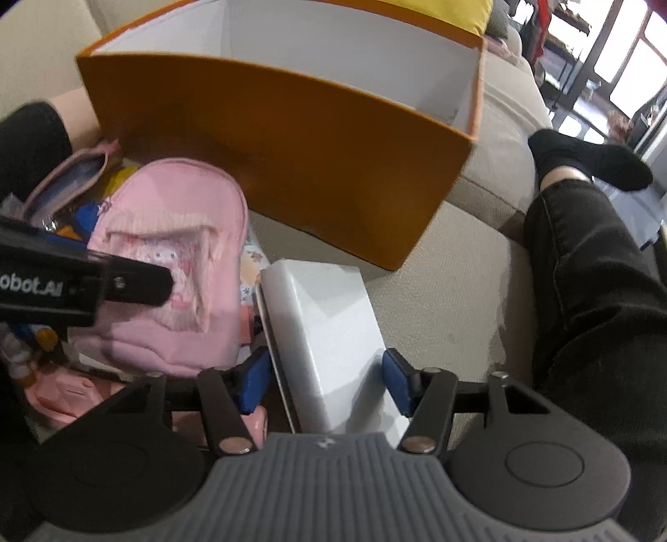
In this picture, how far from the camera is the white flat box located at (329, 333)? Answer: 12.9 cm
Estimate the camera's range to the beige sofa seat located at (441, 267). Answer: 22.5 cm
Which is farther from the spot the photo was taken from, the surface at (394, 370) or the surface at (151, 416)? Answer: the surface at (394, 370)
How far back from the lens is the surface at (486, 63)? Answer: 49.4 cm
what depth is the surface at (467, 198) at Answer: 29.0 cm
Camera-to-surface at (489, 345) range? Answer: 20.6 cm
